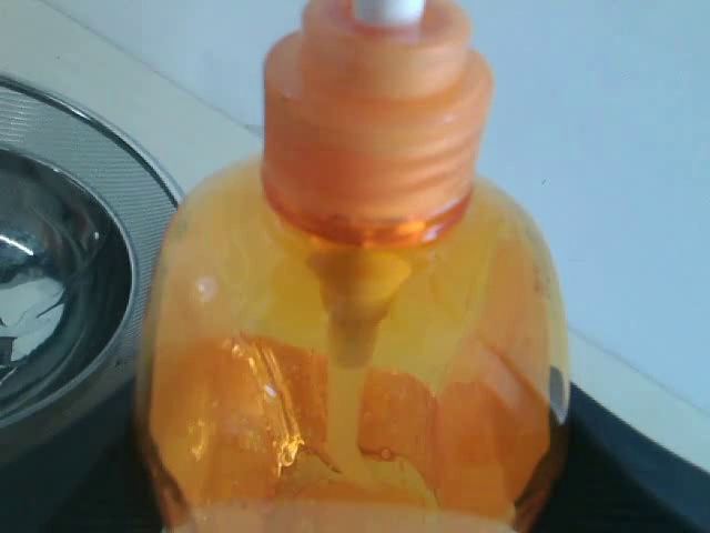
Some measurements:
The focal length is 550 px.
farther of the surface at (514, 70) and the surface at (563, 264):
surface at (563, 264)
the surface at (514, 70)–the surface at (662, 433) distance (centimeters):
30
Distance (the surface at (212, 136), the surface at (82, 257)) (centimeters):
20
